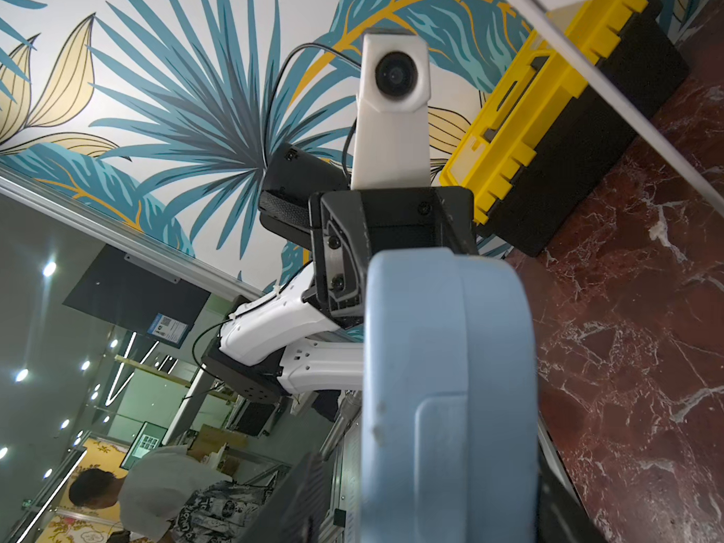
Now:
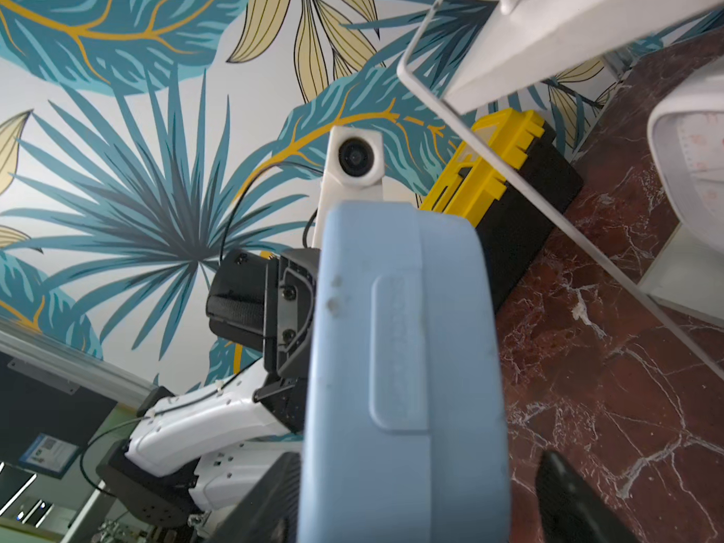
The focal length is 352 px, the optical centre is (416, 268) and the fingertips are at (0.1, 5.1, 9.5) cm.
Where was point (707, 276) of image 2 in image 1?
out of view
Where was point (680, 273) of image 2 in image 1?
out of view
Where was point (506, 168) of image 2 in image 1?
[586, 65]
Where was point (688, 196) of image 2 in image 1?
out of view
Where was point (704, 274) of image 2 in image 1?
out of view
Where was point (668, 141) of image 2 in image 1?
out of view
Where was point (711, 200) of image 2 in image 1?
out of view
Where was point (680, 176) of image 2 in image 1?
out of view
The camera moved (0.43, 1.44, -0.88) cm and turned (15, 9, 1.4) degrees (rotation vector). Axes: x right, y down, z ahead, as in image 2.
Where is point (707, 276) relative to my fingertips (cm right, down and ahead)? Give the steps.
In image 1: out of view, so can't triangulate
Estimated depth ≈ 20.0 cm
Right of the camera = (x − centre x) × depth / focal length = (707 − 416) × 20.0 / 352 = 16.5 cm
Down from the camera = (y − centre y) × depth / focal length = (276 − 268) × 20.0 / 352 = 0.5 cm
Offset = (right, down, depth) − fingertips = (16.5, 0.5, 20.0) − (0.1, 5.1, 9.5) = (16.4, -4.6, 10.5) cm
Between the fingers? no
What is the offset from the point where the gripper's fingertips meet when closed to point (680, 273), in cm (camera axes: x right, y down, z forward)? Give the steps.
In image 1: out of view, so can't triangulate
Estimated depth ≈ 21.3 cm
Right of the camera = (x − centre x) × depth / focal length = (680 − 416) × 21.3 / 352 = 16.0 cm
Down from the camera = (y − centre y) × depth / focal length = (273 − 268) × 21.3 / 352 = 0.3 cm
Offset = (right, down, depth) − fingertips = (16.0, 0.3, 21.3) − (0.1, 5.1, 9.5) = (15.9, -4.8, 11.8) cm
Between the fingers? no
